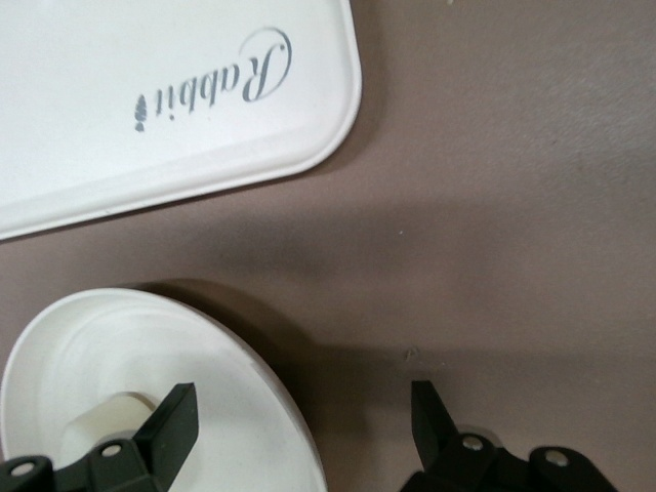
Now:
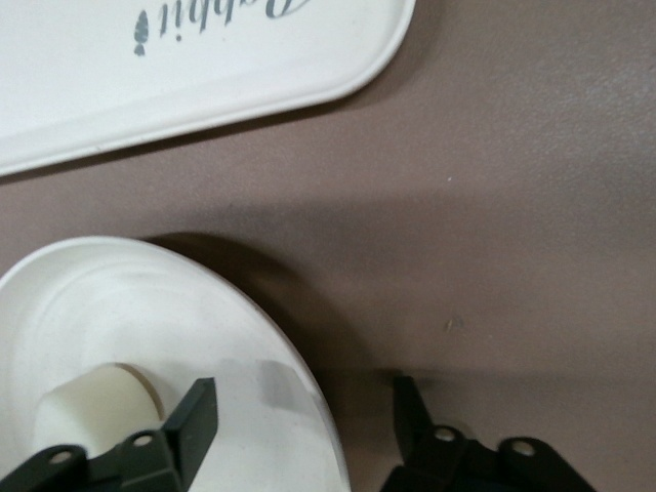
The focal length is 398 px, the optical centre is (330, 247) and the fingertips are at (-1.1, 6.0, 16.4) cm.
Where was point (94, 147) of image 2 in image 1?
[104, 210]
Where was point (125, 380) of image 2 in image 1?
[136, 407]
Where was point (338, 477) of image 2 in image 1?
[316, 472]
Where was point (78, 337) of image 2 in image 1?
[94, 370]
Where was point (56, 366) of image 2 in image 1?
[77, 396]
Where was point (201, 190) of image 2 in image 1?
[195, 242]
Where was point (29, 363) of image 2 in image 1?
[53, 394]
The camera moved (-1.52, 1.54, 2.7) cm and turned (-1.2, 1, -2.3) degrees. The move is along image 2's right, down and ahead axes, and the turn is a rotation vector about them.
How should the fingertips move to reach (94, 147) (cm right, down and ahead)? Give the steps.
Match in image 1: (104, 210)
Lens distortion: small
Without the rotation = (104, 210) rotated by (1.2, -1, 2.3) degrees = (96, 192)
Shift in y = 192 - 147 = 45 px
Pixels from centre = 192 - 247 = -55 px
Depth = (focal length * move down - pixels from centre * move ahead) / shift = (398 * 1.54 - (-55) * 2.7) / 45 = (612.92 - (-148.5)) / 45 = 761.42 / 45 = 16.9 cm
Right of the camera = (x - centre x) * depth / focal length = (94 - 330) * 16.9 / 398 = -10.0 cm
Down from the camera = (y - centre y) * depth / focal length = (147 - 247) * 16.9 / 398 = -4.2 cm
Offset = (right, down, depth) - fingertips = (-10.0, -4.2, 16.9) - (-1.1, 6.0, 16.4) = (-8.9, -10.2, 0.5) cm
Is that point where the fingertips would close? no
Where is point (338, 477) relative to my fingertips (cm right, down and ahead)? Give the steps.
Match in image 1: (316, 472)
Lens distortion: small
Without the rotation = (316, 472) rotated by (1.2, -1, 2.3) degrees = (300, 460)
Shift in x = 300 - 338 = -38 px
Pixels from centre = 300 - 330 = -30 px
Depth = (focal length * move right - pixels from centre * move ahead) / shift = (398 * (-1.52) - (-30) * 2.7) / (-38) = (-604.96 - (-81)) / (-38) = -523.96 / (-38) = 13.8 cm
Right of the camera = (x - centre x) * depth / focal length = (338 - 330) * 13.8 / 398 = 0.3 cm
Down from the camera = (y - centre y) * depth / focal length = (477 - 247) * 13.8 / 398 = 8.0 cm
Offset = (right, down, depth) - fingertips = (0.3, 8.0, 13.8) - (-1.1, 6.0, 16.4) = (1.4, 2.0, -2.6) cm
Is that point where the fingertips would close? maybe
